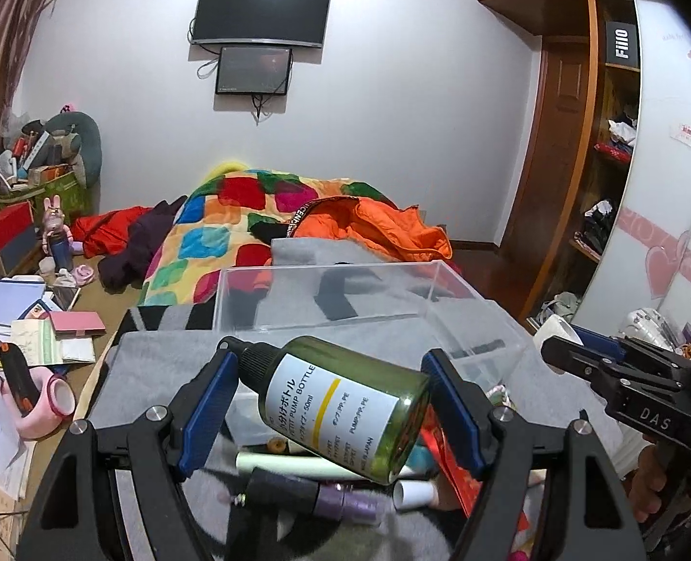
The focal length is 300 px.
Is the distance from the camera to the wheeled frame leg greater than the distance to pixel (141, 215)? not visible
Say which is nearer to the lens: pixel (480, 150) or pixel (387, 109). pixel (387, 109)
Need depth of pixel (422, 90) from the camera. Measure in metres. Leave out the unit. 1.601
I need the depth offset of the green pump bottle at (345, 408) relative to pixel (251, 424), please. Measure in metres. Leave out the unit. -0.104
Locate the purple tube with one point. (331, 501)
